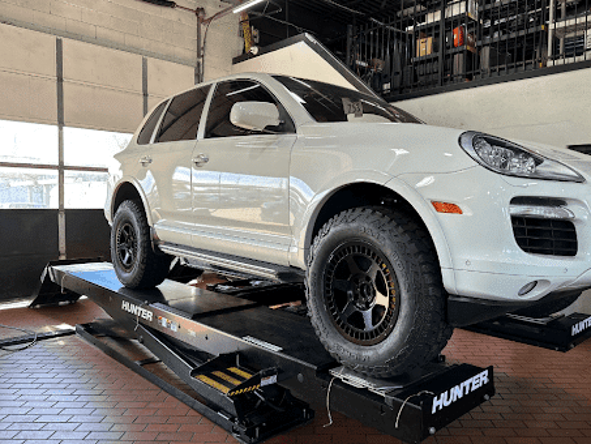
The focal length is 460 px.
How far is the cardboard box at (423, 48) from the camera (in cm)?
684.4
